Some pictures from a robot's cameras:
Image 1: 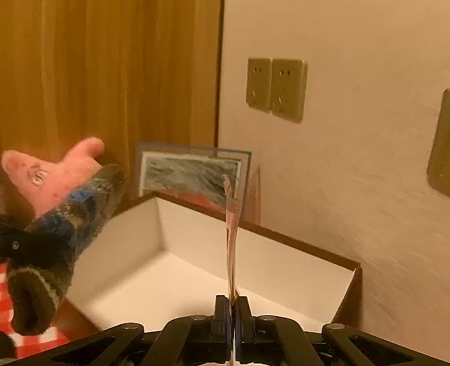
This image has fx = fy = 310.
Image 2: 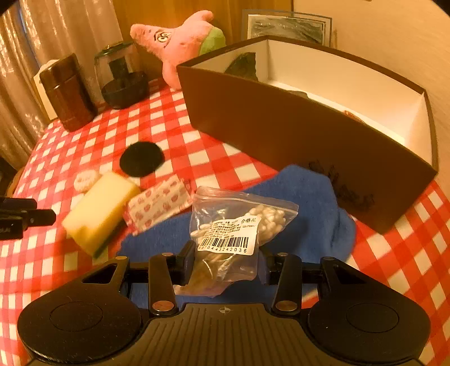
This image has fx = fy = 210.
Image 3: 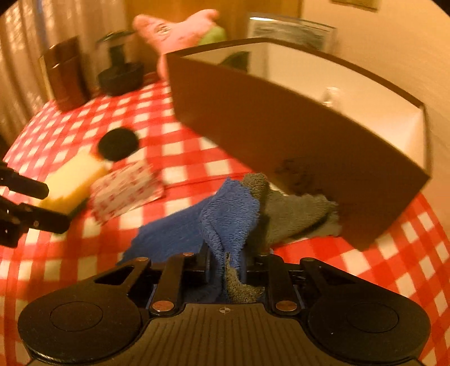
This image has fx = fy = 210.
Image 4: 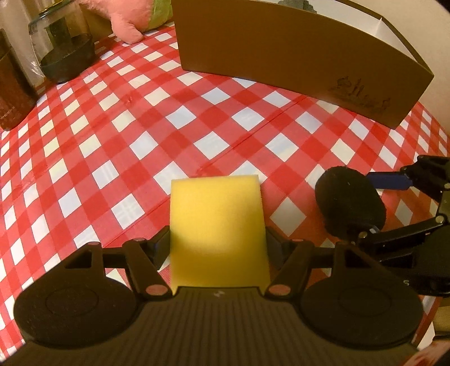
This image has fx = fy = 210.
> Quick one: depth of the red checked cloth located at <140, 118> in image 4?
23.7 cm.
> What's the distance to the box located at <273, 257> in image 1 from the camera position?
40.2 cm.
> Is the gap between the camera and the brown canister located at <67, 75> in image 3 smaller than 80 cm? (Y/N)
Y.
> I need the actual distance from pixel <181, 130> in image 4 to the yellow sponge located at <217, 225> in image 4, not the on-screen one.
12.8 cm.
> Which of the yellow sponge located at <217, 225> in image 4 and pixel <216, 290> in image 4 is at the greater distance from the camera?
The yellow sponge located at <217, 225> in image 4.
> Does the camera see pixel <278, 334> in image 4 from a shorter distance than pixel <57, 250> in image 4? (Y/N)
Y.
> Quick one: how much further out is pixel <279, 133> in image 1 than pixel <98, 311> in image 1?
8.4 cm.
